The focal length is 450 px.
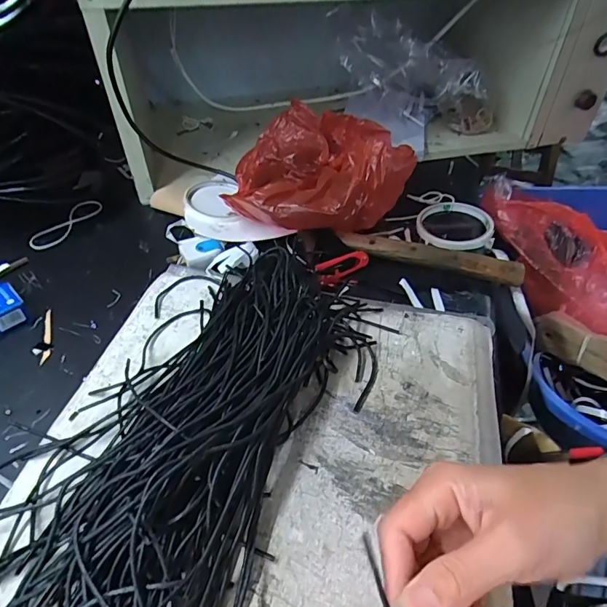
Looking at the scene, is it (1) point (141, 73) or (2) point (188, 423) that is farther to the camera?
(1) point (141, 73)

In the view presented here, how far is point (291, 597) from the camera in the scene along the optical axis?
0.818 feet

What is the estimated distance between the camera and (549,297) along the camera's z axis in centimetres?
67.4

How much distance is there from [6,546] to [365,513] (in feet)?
0.698

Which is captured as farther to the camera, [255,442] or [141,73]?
[141,73]

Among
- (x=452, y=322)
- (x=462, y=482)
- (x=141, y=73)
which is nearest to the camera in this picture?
(x=462, y=482)

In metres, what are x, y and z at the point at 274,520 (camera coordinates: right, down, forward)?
(-0.018, 0.134, 0.278)

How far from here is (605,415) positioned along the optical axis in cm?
51.5

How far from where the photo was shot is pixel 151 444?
280mm

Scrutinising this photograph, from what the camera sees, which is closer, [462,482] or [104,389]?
[462,482]

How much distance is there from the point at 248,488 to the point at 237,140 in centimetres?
55.6

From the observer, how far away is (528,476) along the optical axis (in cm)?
21.8

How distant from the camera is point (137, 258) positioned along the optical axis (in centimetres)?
51.0

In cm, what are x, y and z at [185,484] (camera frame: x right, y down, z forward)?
(-7.0, 10.7, 26.6)

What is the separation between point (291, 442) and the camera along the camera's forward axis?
0.316 metres

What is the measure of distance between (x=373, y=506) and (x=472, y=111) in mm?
605

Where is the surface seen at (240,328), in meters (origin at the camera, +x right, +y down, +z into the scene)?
(-0.049, 0.020, 0.350)

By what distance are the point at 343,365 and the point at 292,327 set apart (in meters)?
0.055

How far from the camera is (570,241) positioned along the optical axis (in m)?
0.680

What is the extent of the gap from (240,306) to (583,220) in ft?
1.769

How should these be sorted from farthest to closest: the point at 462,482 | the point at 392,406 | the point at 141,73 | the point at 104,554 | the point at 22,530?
the point at 141,73 → the point at 392,406 → the point at 22,530 → the point at 104,554 → the point at 462,482

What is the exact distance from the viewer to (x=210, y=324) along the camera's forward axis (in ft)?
1.210

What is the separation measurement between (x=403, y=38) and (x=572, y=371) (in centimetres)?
50.5
